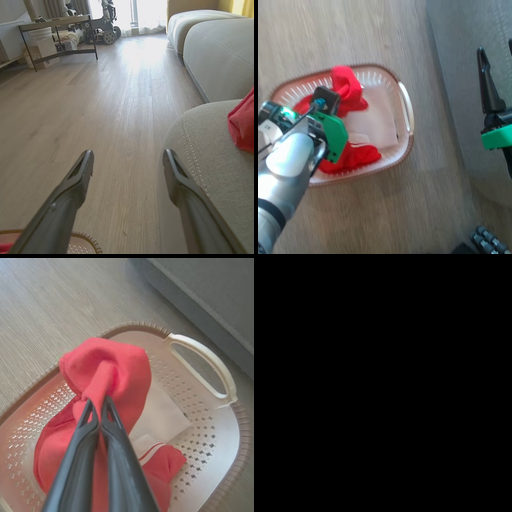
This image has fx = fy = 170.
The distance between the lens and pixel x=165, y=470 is 26 cm.
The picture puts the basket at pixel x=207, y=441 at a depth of 26 cm.
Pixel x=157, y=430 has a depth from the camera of 31 cm.
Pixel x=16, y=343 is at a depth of 35 cm.
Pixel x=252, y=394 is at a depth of 41 cm.
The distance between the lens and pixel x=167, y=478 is 25 cm.
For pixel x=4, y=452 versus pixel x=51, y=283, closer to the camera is pixel x=4, y=452.
